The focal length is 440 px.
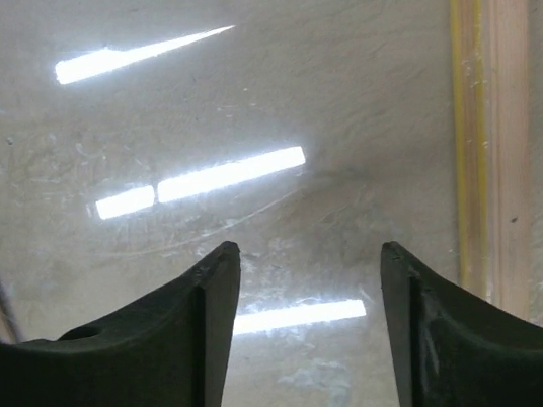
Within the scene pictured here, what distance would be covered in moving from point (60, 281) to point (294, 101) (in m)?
0.136

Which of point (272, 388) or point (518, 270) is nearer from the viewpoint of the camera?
point (518, 270)

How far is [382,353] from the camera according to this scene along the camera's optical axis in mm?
188

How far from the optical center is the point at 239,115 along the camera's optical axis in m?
0.176

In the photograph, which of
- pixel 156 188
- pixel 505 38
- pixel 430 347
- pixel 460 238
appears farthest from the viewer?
pixel 156 188

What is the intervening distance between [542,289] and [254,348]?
0.125 m

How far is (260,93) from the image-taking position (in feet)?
0.564

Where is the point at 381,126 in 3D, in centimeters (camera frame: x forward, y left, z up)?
(16.5, -4.2, 3.0)

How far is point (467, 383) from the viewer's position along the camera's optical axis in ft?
0.204

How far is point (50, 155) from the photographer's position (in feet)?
0.645

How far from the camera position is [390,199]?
0.563 feet

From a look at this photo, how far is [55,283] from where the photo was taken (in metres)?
0.212

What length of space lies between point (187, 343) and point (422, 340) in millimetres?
47

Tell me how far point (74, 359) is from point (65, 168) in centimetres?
16.6

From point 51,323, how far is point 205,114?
127 millimetres

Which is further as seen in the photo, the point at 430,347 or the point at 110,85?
the point at 110,85

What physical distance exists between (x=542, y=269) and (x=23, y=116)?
0.732ft

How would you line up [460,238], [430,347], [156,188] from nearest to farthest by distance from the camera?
[430,347]
[460,238]
[156,188]

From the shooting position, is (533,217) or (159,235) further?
(159,235)

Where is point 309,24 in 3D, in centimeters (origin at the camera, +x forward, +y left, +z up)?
(16.2, -1.4, 6.6)

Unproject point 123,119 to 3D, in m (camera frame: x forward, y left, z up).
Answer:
(0.186, 0.060, 0.034)

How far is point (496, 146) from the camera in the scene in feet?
0.517

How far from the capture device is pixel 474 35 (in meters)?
0.151
